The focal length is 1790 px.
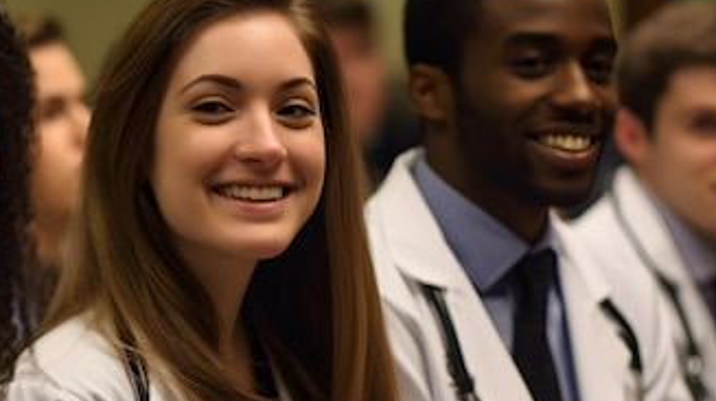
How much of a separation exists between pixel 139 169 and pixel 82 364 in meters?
0.25

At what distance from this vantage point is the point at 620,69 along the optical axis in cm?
329

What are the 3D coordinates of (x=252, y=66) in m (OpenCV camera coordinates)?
(-0.12, -0.16, 2.10)

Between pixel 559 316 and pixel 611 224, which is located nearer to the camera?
pixel 559 316

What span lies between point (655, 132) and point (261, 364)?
1198 millimetres

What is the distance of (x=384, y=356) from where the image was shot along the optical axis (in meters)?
2.26

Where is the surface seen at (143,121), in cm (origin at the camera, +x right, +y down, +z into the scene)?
(-25, -9, 211)

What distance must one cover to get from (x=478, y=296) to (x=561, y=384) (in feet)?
0.59

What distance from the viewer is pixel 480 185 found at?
255 centimetres

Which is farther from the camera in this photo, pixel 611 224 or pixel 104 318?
pixel 611 224

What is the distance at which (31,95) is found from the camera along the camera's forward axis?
6.56 ft

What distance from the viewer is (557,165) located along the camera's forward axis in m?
2.48

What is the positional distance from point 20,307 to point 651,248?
132 centimetres

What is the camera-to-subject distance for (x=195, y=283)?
215cm

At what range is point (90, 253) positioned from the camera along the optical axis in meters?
2.14

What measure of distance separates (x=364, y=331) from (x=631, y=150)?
46.8 inches

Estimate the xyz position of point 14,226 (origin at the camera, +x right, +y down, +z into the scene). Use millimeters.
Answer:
(-384, 29, 1981)

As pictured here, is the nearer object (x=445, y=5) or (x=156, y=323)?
(x=156, y=323)

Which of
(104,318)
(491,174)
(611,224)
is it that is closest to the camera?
(104,318)

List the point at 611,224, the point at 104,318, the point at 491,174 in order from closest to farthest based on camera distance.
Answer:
the point at 104,318, the point at 491,174, the point at 611,224

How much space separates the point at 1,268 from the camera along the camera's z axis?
6.50ft

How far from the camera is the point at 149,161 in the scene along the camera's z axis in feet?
6.98

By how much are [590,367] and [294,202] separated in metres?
0.61
